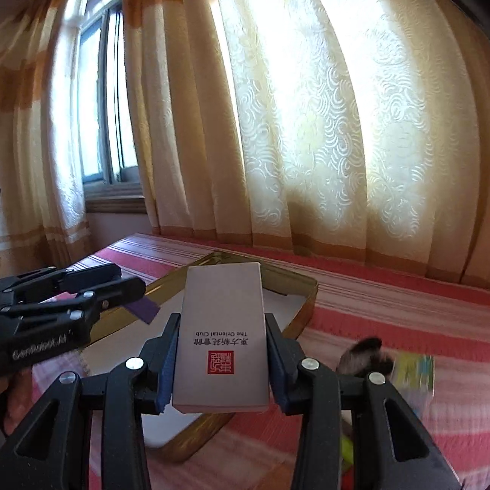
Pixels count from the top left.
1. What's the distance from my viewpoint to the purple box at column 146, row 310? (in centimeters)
~18.2 cm
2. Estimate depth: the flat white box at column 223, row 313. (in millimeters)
~107 mm
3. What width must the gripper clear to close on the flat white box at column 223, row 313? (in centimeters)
~3.9 cm
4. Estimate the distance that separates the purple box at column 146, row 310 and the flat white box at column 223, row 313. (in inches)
~3.9 in
